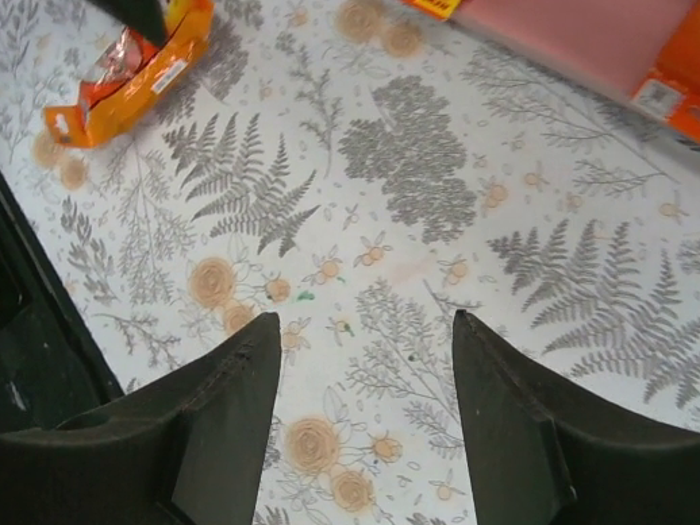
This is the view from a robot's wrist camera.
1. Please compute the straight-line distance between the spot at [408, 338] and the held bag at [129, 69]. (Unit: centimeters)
30.0 centimetres
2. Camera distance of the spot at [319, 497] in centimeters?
37.7 centimetres
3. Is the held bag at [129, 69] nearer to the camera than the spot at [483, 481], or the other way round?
the spot at [483, 481]
